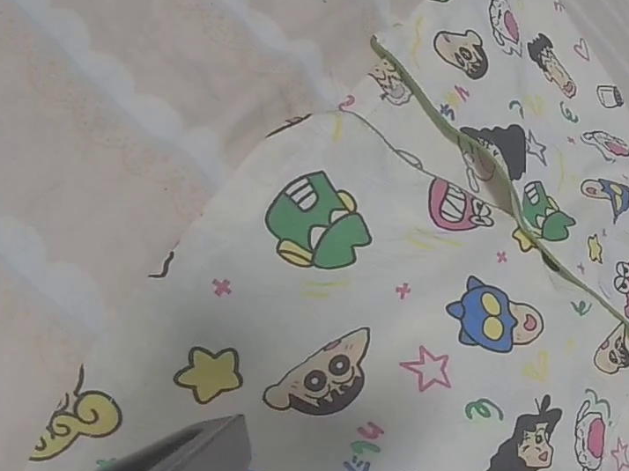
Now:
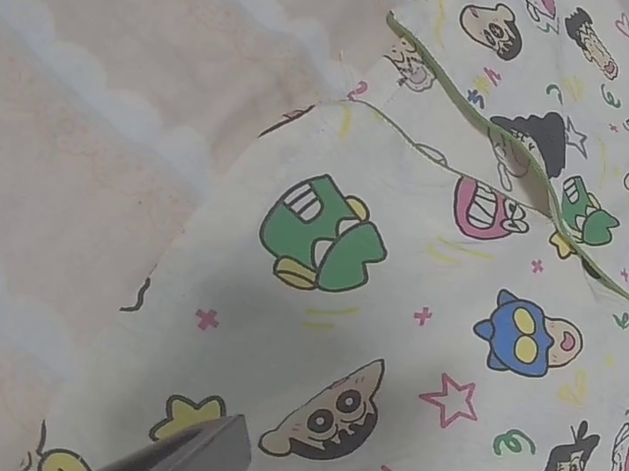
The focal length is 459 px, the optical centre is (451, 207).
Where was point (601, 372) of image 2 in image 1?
[561, 353]
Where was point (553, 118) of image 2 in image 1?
[515, 130]
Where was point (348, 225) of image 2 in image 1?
[339, 215]
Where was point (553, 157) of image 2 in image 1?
[515, 163]
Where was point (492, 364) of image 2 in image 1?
[463, 339]
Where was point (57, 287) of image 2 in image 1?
[92, 257]
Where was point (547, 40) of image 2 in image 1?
[511, 61]
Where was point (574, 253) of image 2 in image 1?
[535, 247]
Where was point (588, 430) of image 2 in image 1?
[550, 403]
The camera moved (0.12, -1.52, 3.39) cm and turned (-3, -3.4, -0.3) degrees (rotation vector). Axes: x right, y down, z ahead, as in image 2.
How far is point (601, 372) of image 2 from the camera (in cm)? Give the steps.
Match in image 1: (561, 353)
Lens distortion: too large to triangulate
Depth by eye ≈ 24.0 cm
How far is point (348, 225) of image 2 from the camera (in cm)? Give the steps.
Match in image 1: (339, 215)
Lens distortion: small
With the camera's turn undone = (339, 215) rotated by (3, 3.4, 0.3) degrees = (367, 190)
Parallax in y = 190 - 225 = -35 px
Pixels from centre = 190 - 207 = -17 px
Depth = (focal length * move down - pixels from centre * move ahead) / parallax = (459 * (-1.52) - (-17) * 3.39) / (-35) = (-697.68 - (-57.63)) / (-35) = -640.05 / (-35) = 18.3 cm
